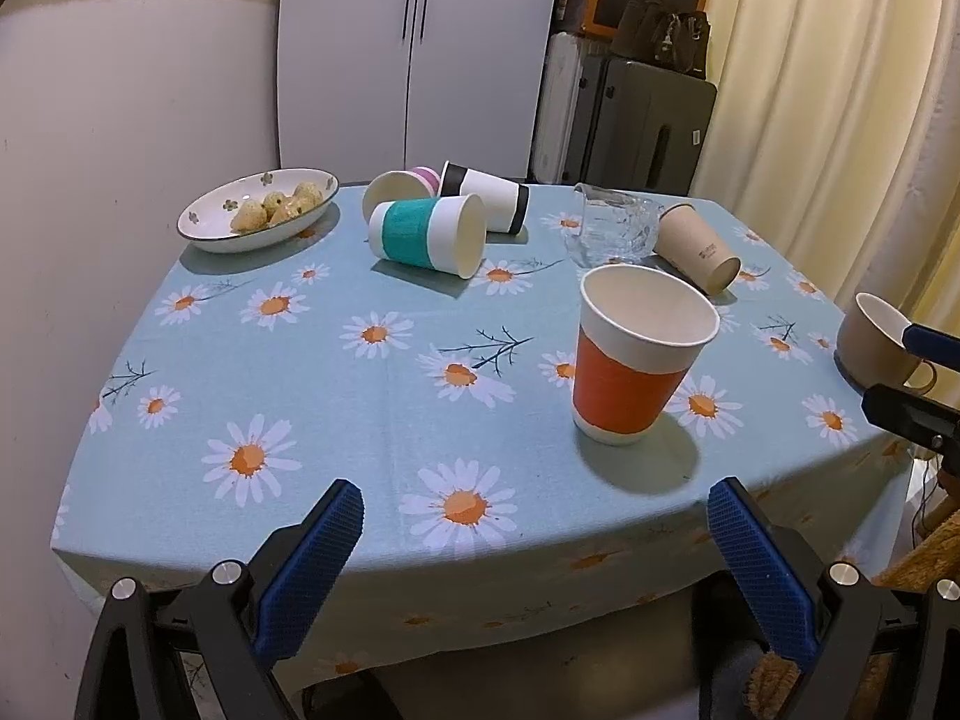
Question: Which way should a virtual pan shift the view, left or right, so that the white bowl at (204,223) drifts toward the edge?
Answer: Right.

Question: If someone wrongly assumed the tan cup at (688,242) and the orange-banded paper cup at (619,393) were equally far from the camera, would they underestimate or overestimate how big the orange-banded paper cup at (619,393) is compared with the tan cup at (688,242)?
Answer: Overestimate.

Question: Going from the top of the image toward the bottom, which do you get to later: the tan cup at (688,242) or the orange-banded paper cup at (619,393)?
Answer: The orange-banded paper cup.

